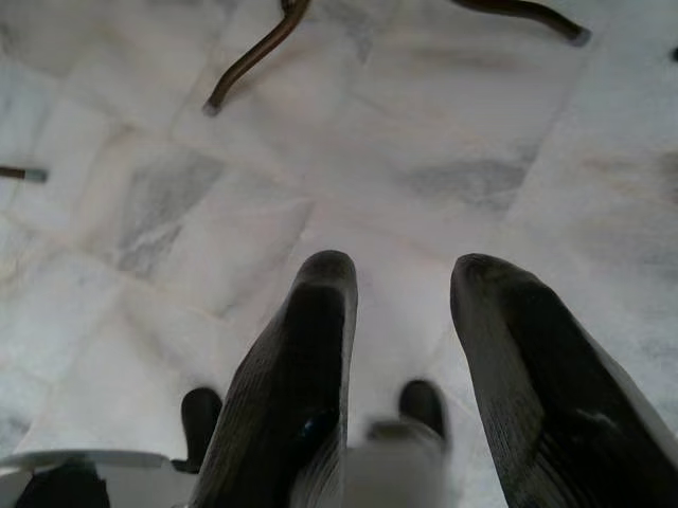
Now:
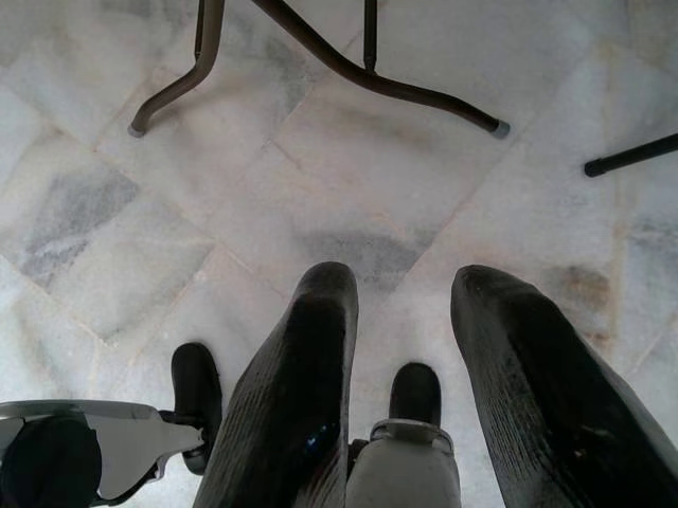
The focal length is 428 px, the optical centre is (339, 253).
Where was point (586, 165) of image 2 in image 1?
[674, 53]
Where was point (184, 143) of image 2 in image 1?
[261, 112]
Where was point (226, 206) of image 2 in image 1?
[318, 163]
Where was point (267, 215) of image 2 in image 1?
[362, 163]
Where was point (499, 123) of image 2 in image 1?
[579, 29]
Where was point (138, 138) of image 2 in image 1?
[212, 117]
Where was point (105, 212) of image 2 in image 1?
[193, 193]
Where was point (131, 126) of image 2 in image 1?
[209, 103]
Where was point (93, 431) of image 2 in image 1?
moved
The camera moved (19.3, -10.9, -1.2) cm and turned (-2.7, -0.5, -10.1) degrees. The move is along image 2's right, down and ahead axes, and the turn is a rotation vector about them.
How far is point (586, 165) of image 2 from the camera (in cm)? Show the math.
Match in image 1: (674, 53)
Lens distortion: small
Corrected for the turn = (674, 53) rotated by (2.7, 0.5, 10.1) degrees = (720, 91)
Disparity in x = 720 − 586 = 134 px
Pixels from centre = 720 − 339 = 381 px
Depth = (focal length × move right − pixels from centre × move ahead) / disparity = (428 × 19.3 − 381 × (-1.2)) / 134 = (8260.4 − (-457.2)) / 134 = 8717.6 / 134 = 65.1 cm
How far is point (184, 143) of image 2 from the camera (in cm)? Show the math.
Match in image 1: (261, 112)
Lens distortion: small
Corrected for the turn = (261, 112) rotated by (2.7, 0.5, 10.1) degrees = (292, 78)
Disparity in x = 292 − 184 = 108 px
Pixels from centre = 292 − 339 = -47 px
Depth = (focal length × move right − pixels from centre × move ahead) / disparity = (428 × 19.3 − (-47) × (-1.2)) / 108 = (8260.4 − 56.4) / 108 = 8204 / 108 = 76.0 cm
